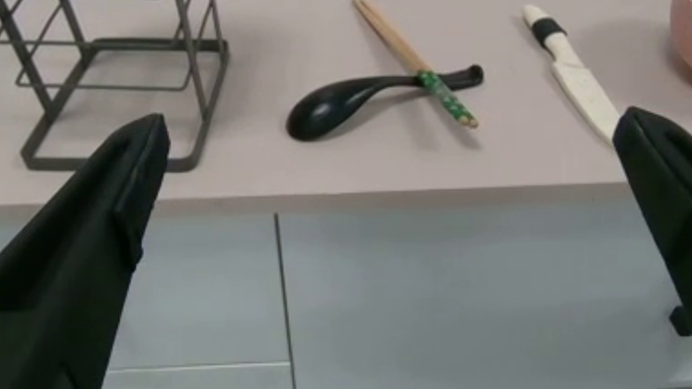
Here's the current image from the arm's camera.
the white knife near (573, 69) depth ... 473 millimetres.
sensor-to-black spoon near (326, 109) distance ... 413 millimetres.
camera range to the surface at (473, 202) ... 392 millimetres.
camera range to the surface at (485, 319) ... 523 millimetres.
the surface at (55, 331) depth ... 80 millimetres.
camera-to-surface at (507, 335) distance ... 547 millimetres.
estimated depth of the surface at (618, 266) ... 479 millimetres.
